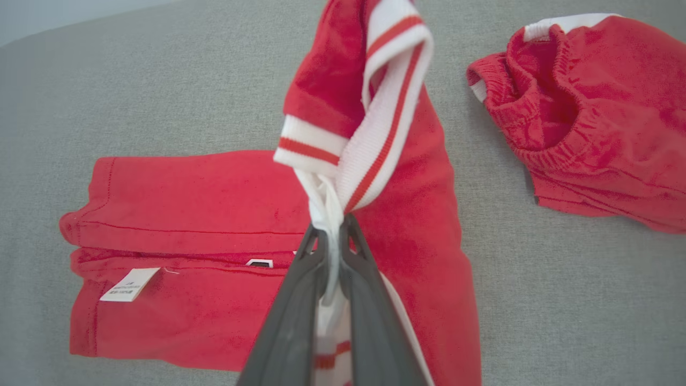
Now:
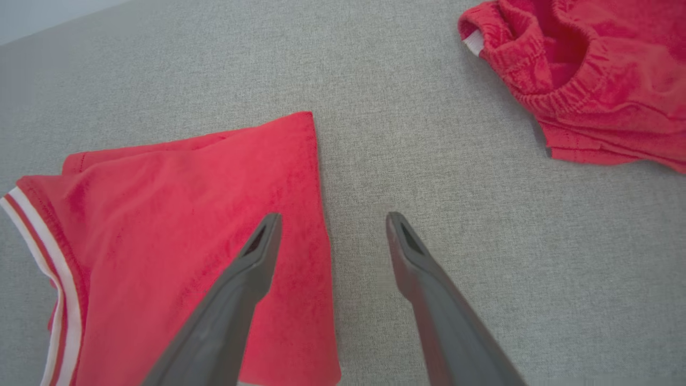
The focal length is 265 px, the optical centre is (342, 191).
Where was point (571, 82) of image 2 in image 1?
[559, 145]
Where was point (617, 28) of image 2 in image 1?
[613, 90]
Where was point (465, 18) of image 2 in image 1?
[472, 69]
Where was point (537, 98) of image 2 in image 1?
[528, 154]
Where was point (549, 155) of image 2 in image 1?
[536, 202]
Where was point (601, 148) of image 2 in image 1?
[583, 201]
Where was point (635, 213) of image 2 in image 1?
[609, 263]
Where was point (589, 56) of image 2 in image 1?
[578, 124]
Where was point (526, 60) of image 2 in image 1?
[522, 120]
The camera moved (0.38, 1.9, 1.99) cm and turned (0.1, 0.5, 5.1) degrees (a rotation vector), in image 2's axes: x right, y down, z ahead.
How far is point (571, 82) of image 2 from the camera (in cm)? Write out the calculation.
In image 1: (559, 145)
Lens distortion: too large to triangulate
Depth: about 13.3 cm
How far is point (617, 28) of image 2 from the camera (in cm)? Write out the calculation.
In image 1: (613, 90)
Lens distortion: too large to triangulate
Depth: about 16.3 cm
